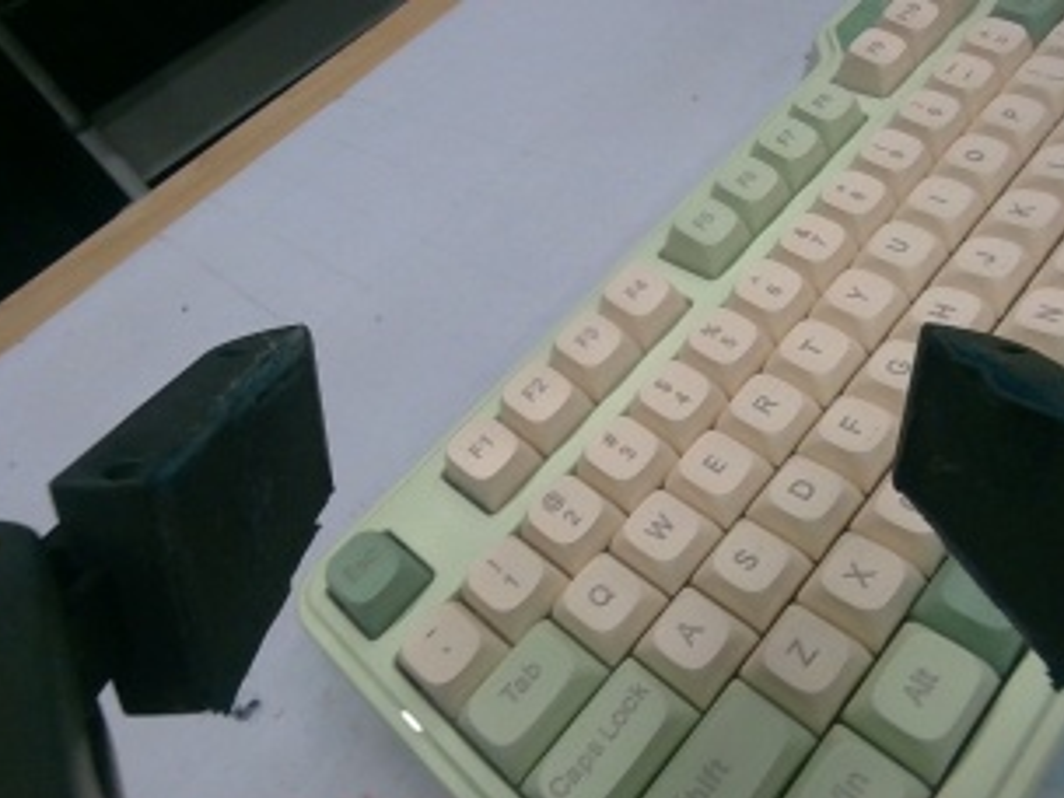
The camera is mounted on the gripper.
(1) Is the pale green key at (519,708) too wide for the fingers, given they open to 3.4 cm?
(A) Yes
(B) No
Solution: (B) No
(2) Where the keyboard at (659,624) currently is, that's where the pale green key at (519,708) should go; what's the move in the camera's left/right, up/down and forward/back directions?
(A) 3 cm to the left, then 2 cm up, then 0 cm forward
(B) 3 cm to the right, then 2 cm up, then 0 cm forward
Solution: (B) 3 cm to the right, then 2 cm up, then 0 cm forward
